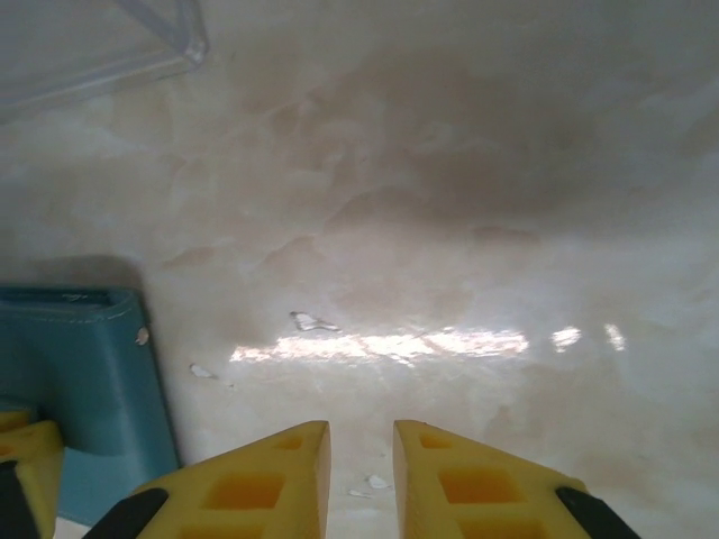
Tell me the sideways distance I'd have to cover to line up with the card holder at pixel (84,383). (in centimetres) Left: 9.8 cm.
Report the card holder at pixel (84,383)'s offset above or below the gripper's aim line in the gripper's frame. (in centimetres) Down: 3.0 cm.
